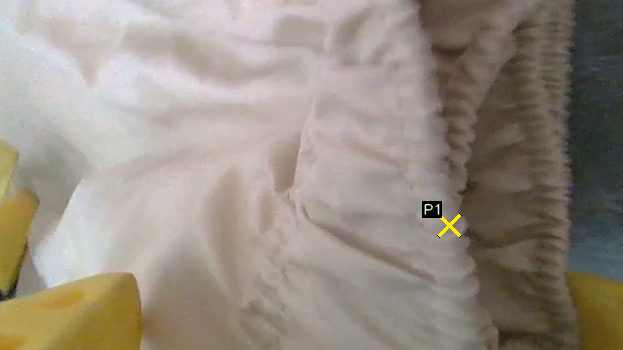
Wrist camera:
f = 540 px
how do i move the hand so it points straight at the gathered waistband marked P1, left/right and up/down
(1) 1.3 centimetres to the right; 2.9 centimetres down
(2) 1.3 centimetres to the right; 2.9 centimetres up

2

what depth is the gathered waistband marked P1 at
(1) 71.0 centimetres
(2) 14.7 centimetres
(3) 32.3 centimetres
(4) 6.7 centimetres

4

